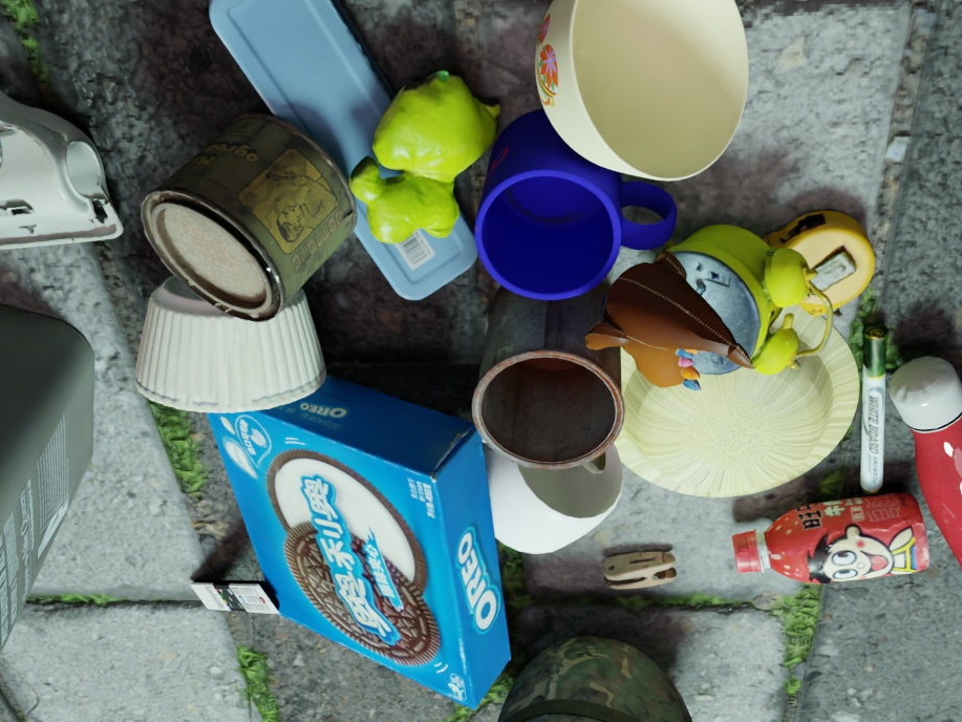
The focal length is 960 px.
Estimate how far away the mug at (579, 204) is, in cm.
54.9
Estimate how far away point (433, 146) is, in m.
0.523
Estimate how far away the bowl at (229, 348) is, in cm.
60.1
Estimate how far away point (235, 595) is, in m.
0.774
